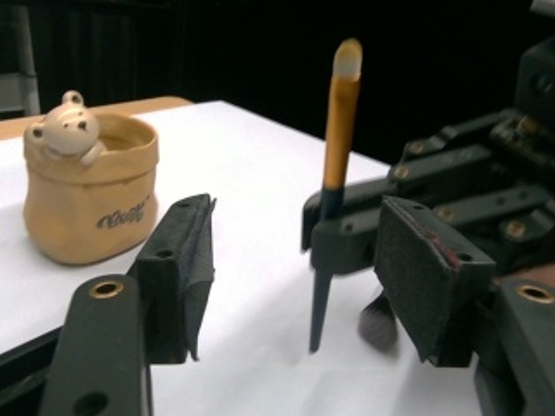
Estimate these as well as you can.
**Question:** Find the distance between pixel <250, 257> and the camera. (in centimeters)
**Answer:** ~28.4 centimeters

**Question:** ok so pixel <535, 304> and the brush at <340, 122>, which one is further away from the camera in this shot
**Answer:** the brush at <340, 122>

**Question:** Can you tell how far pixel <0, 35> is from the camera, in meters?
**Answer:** ~1.361 meters

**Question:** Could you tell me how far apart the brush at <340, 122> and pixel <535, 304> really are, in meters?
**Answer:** ~0.068 meters

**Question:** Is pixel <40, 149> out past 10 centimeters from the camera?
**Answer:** yes

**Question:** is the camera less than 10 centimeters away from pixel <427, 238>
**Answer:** yes

